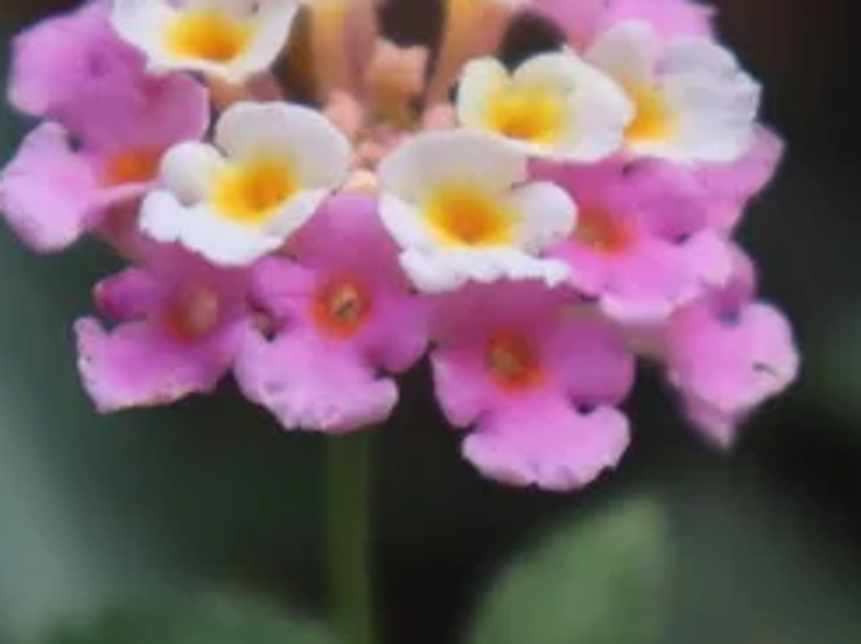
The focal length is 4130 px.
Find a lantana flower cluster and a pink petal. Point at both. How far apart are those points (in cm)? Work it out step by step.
Lantana flower cluster: at (404, 183), depth ≈ 15.7 cm
Pink petal: at (313, 383), depth ≈ 15.3 cm
Difference in the image plane ≈ 0.8 cm
Depth difference = 15.7 - 15.3 = 0.4 cm
Total distance = √(difference in the image plane² + depth difference²) = √(0.8² + 0.4²) = 0.9 cm
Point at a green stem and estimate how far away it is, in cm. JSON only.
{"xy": [362, 624], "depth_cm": 17.1}
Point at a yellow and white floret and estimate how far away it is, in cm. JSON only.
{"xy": [246, 183], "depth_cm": 15.8}
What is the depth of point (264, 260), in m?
0.156
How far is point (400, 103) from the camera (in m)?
0.167
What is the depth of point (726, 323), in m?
0.168
